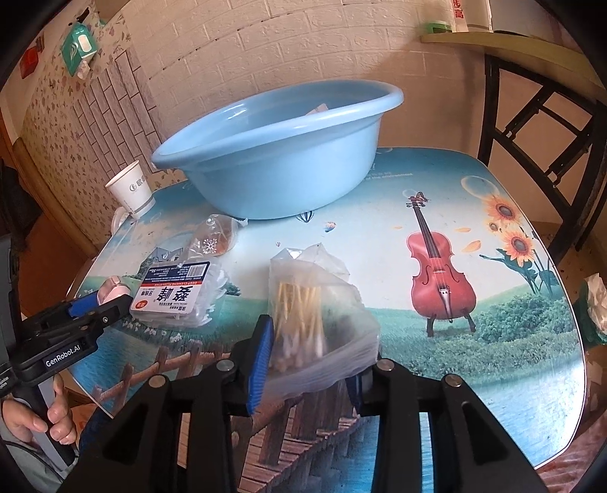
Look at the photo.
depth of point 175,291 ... 6 inches
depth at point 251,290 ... 6 inches
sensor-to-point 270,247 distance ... 7 inches
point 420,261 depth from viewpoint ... 6 inches
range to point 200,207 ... 11 inches
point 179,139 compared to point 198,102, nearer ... point 179,139
